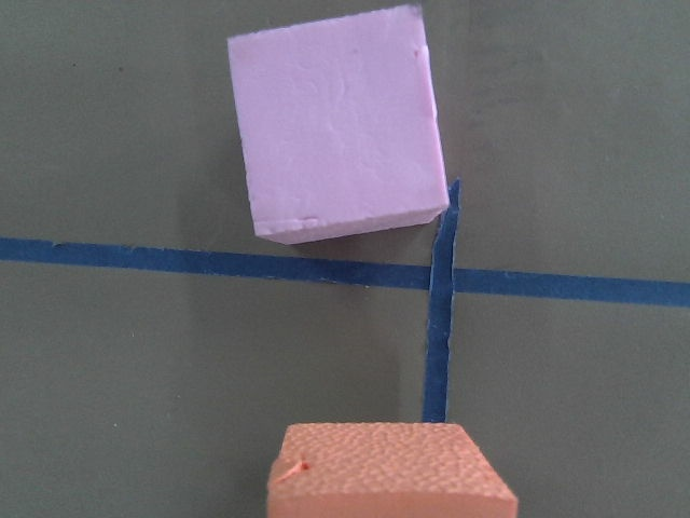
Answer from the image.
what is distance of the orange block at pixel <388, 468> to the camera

12.2 centimeters from the camera.

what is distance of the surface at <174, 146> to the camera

20.9 centimeters from the camera.

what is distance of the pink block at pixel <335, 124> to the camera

14.9 centimeters from the camera.

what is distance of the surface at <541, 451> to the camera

20.0 centimeters from the camera.

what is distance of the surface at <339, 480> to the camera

11.6 centimeters from the camera.

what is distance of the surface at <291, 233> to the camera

15.7 centimeters from the camera.

